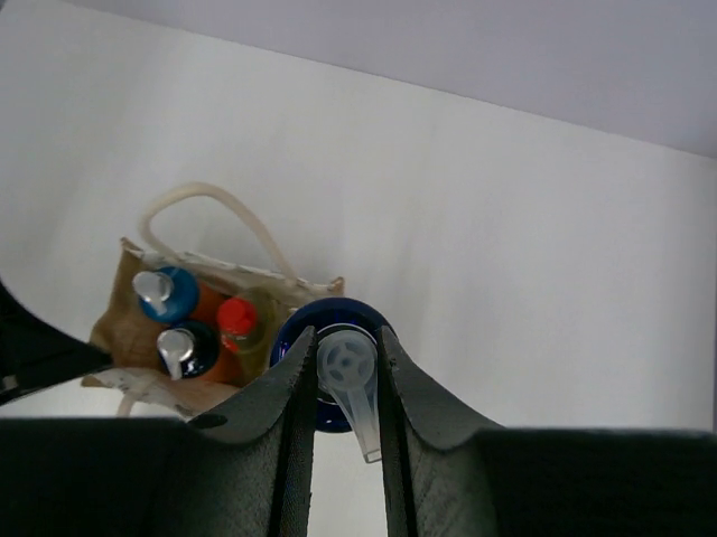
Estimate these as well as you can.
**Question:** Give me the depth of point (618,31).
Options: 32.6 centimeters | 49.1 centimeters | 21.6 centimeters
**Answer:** 49.1 centimeters

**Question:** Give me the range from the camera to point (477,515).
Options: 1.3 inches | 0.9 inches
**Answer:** 1.3 inches

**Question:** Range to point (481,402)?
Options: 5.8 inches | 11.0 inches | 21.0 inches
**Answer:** 21.0 inches

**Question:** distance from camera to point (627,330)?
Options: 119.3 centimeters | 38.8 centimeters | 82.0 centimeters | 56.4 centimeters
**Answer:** 56.4 centimeters

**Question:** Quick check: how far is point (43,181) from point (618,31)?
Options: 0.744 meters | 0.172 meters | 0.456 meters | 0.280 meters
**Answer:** 0.744 meters

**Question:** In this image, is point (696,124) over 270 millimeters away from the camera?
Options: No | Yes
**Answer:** Yes

